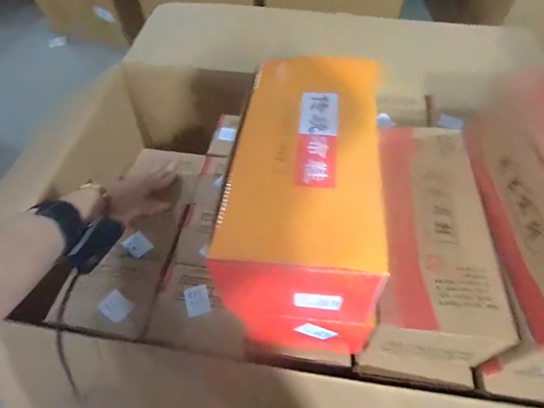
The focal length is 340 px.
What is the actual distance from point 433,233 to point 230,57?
768 mm

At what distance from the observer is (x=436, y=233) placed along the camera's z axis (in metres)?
0.396

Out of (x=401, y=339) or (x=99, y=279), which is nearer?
(x=401, y=339)

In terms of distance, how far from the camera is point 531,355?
334mm

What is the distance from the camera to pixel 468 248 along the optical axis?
38.6 cm

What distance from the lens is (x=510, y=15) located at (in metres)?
1.473

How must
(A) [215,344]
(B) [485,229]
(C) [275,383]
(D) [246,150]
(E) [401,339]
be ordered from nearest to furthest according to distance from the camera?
(D) [246,150], (E) [401,339], (B) [485,229], (A) [215,344], (C) [275,383]

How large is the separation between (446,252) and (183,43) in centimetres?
81.0

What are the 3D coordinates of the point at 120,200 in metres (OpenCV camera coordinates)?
(-0.220, -0.006, 0.499)

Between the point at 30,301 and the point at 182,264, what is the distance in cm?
18.9

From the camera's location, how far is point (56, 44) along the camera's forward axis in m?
2.074

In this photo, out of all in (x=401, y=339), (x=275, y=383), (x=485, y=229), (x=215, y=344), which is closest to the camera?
(x=401, y=339)

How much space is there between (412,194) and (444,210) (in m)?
0.042

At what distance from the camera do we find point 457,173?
0.446m

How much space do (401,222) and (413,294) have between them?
0.086 meters

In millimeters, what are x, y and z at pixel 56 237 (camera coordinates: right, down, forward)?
(-246, 39, 394)

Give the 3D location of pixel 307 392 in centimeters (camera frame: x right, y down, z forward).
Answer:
(5.0, 26.3, 48.2)

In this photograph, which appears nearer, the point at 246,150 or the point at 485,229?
the point at 246,150

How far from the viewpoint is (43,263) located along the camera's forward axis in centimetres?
37.9

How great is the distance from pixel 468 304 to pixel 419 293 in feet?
0.160

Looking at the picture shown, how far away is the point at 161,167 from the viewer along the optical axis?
23.49 inches

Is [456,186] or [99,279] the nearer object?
[456,186]

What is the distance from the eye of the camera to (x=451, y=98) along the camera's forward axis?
73.8cm
